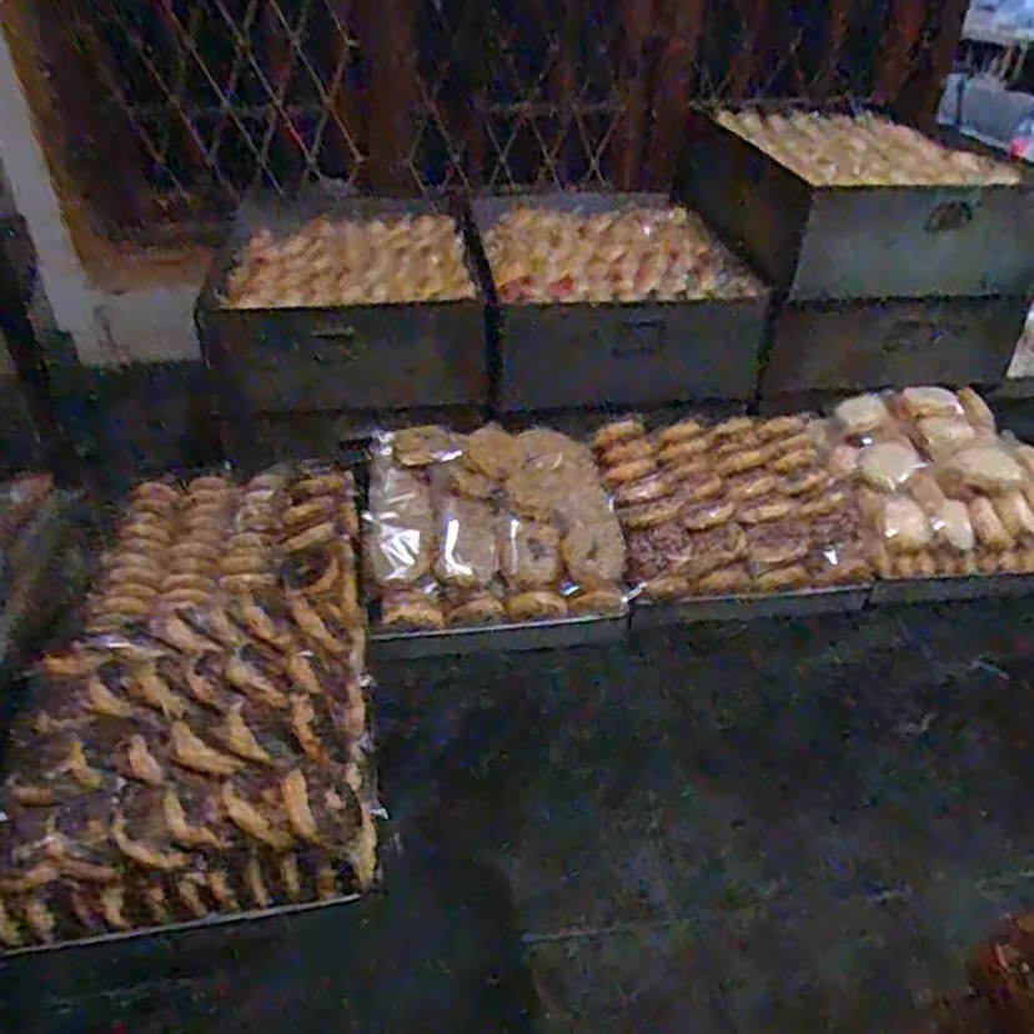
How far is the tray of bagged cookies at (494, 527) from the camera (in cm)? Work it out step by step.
Edge pixels: (363, 530), (623, 532)
Actual span: about 42.2 cm
Span in pixels = sqrt((623 - 363)^2 + (532 - 530)^2) = 260 px
Focal length: about 840 px
Distance from the camera = focal length * actual span / span in pixels = 840 * 42.2 / 260 = 136.3 cm
